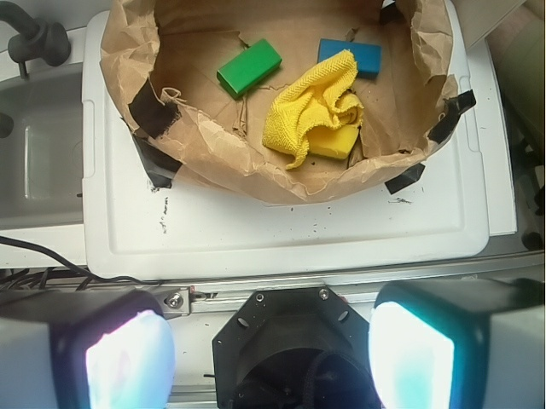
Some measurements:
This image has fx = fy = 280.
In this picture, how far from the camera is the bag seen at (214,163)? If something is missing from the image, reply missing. 0.169 metres
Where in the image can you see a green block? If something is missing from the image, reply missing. (248,67)
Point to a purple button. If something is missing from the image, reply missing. missing
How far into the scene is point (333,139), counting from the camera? 0.254 metres
